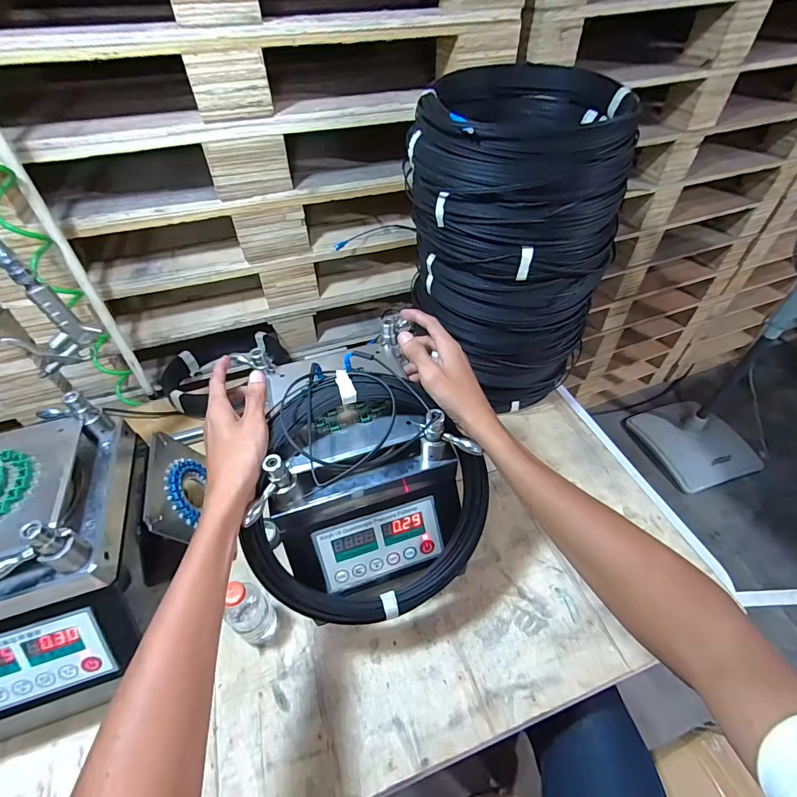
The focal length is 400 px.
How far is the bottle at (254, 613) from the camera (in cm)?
52.7
